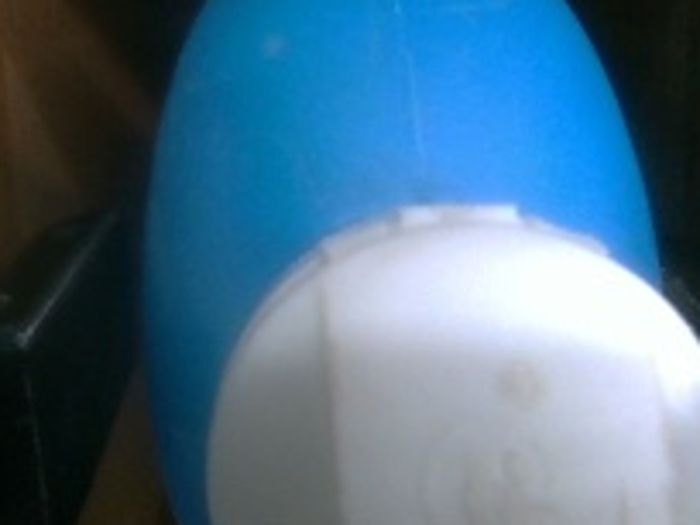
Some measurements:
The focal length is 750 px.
pixel (454, 482) camera range: 54 millimetres
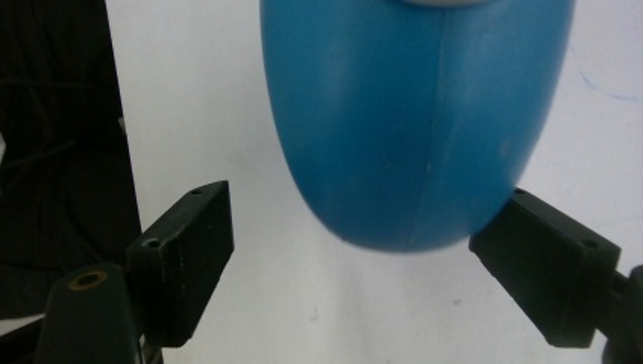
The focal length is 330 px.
pixel (75, 116) camera range: 360 millimetres
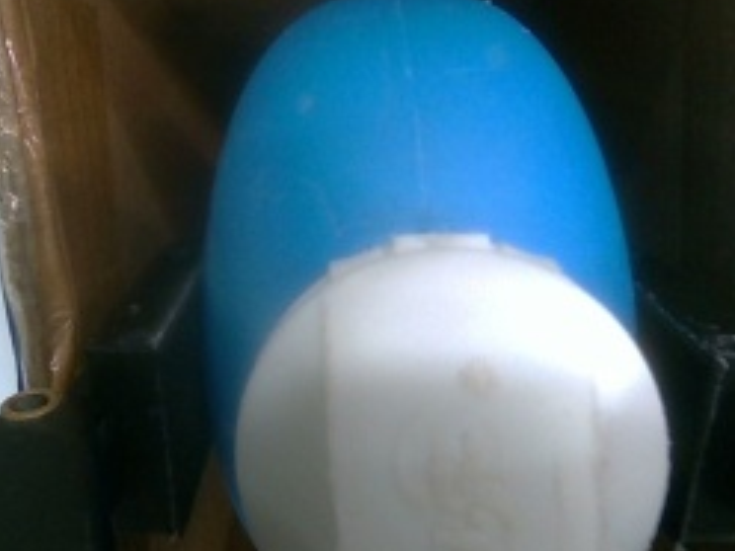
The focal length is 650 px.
the blue bottle at (407, 158) camera range: 67 millimetres
